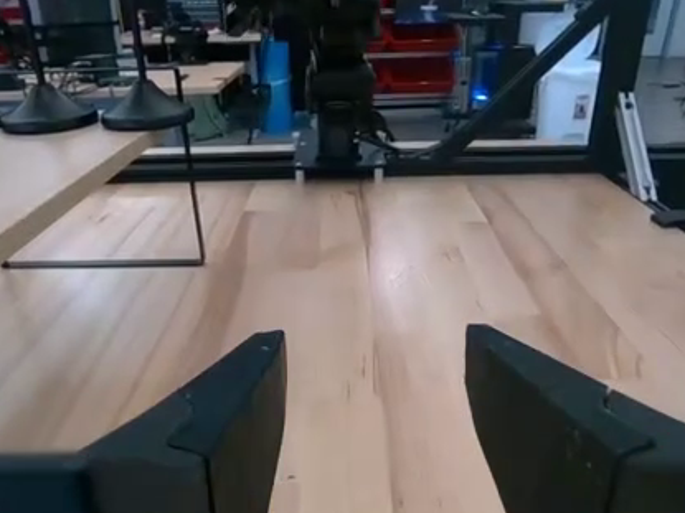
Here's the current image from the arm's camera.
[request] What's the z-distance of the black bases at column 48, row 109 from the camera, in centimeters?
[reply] ~38.1 centimetres
